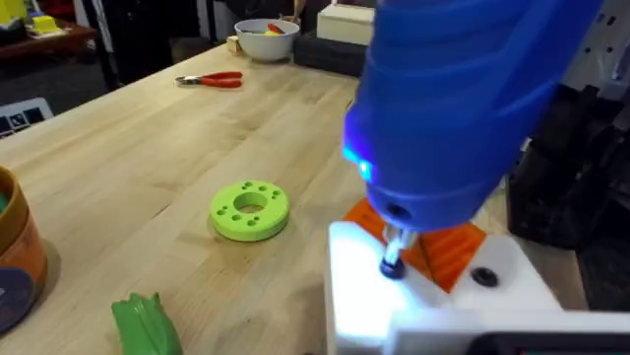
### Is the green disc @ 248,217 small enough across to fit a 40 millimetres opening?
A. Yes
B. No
B

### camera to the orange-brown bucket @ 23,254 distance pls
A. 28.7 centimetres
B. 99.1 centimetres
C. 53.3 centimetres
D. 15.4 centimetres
A

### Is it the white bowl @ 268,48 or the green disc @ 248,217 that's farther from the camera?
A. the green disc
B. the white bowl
B

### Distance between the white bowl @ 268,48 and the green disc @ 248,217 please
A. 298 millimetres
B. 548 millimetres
B

